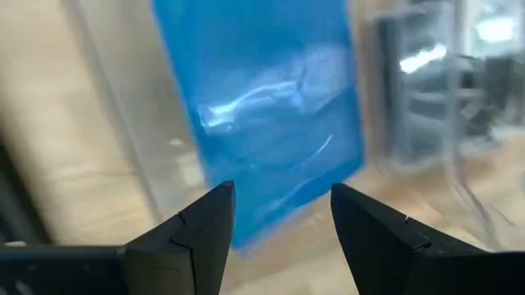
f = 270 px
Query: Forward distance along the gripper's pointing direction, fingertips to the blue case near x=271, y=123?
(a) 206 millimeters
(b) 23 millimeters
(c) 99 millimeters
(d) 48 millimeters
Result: (c)
